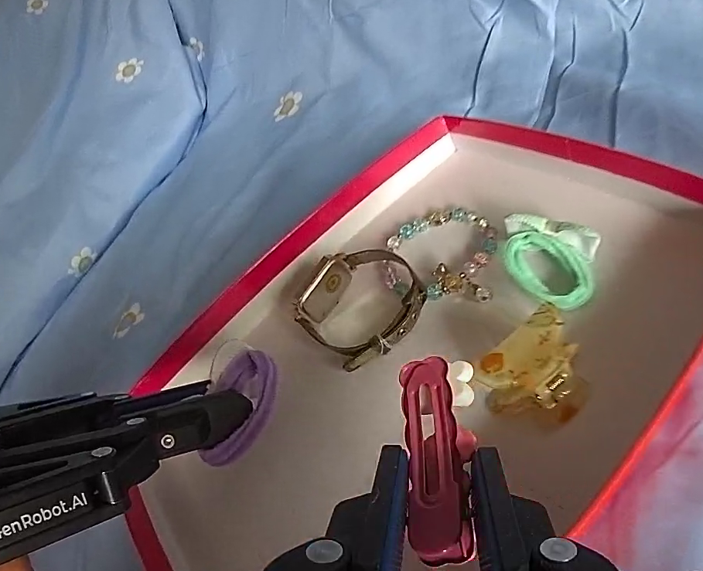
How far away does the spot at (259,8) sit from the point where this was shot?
57.2 cm.
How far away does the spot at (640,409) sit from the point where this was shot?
14.1 cm.
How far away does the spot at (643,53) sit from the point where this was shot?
28.9 cm.
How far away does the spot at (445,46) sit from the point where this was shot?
41.3 cm.
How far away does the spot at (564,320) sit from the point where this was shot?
18.2 cm.
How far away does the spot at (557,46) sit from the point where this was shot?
35.1 cm.
